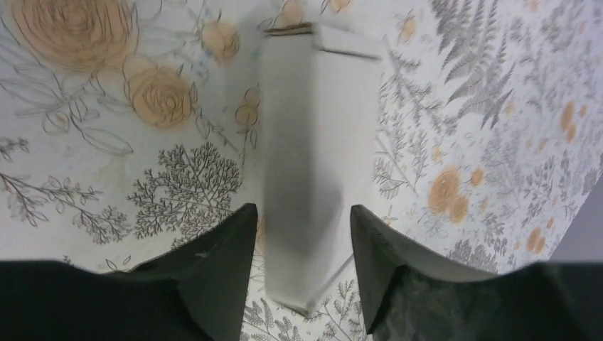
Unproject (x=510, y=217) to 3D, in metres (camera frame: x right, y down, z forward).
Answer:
(0.265, 0.056, 0.393)

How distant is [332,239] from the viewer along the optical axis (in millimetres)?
153

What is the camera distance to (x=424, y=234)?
292 millimetres

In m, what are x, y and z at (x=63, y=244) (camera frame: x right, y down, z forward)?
(-0.108, 0.032, 0.136)

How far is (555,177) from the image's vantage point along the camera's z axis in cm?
44.3

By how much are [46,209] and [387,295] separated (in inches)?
5.58

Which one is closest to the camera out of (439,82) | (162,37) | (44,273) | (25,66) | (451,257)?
(44,273)

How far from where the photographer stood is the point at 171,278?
0.206ft

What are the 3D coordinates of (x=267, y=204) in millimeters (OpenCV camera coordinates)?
(-17, 14, 140)

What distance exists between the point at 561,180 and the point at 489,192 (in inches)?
8.41

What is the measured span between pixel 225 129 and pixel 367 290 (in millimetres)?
105

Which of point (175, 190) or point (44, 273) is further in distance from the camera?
point (175, 190)

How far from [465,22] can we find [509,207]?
9.78 inches

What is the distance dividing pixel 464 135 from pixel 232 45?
0.755 feet

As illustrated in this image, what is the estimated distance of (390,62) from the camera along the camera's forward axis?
0.213m

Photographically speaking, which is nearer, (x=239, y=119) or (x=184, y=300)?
(x=184, y=300)

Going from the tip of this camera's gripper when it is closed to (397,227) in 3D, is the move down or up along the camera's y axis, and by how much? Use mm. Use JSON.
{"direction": "down", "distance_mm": 28}

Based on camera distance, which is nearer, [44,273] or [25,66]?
[44,273]

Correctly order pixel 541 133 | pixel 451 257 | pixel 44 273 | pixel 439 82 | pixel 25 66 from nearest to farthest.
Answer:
pixel 44 273 → pixel 25 66 → pixel 439 82 → pixel 451 257 → pixel 541 133

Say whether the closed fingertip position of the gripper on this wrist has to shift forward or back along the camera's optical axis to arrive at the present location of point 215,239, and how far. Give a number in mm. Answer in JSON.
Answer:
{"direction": "back", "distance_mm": 52}

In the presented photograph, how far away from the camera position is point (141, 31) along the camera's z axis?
0.131 m

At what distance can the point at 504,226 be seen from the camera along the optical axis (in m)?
0.390

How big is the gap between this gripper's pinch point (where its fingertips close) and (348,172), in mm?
33

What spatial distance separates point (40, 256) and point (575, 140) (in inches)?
24.14

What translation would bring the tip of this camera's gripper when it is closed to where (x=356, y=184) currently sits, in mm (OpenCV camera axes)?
(30, -13, 23)

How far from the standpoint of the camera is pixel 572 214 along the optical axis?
0.535 metres

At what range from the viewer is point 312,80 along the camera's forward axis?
0.123m
